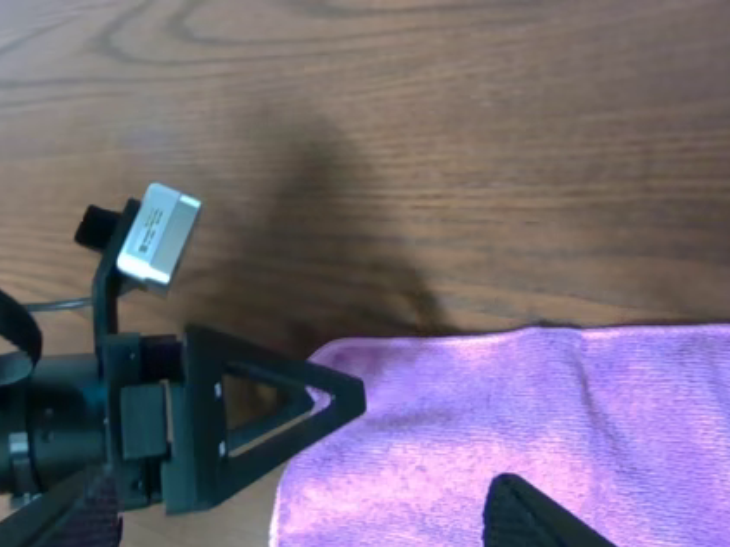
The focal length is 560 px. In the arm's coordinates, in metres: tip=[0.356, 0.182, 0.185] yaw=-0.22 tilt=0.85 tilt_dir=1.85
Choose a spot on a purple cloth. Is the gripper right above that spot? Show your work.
Purple cloth: at (678, 426)
Spot straight below the gripper: (500, 494)
Offset right in the picture ≈ 0.075 m
Offset up in the picture ≈ 0.028 m
Picture right, in the arm's axes = (cos(yaw), sin(yaw)) = (cos(-0.22), sin(-0.22)) = (0.976, -0.218)
Picture up, in the arm's axes = (-sin(yaw), cos(yaw)) = (0.218, 0.976)
Move = offset right * picture right + offset up * picture up = 0.075 * (0.976, -0.218) + 0.028 * (0.218, 0.976) = (0.079, 0.011) m
New position = tip + move = (0.356, 0.182) + (0.079, 0.011) = (0.435, 0.193) m
Length of the move = sqrt(0.079^2 + 0.011^2) = 0.080 m
Lined up (within 0.02 m)? 0.080 >= 0.02, so no
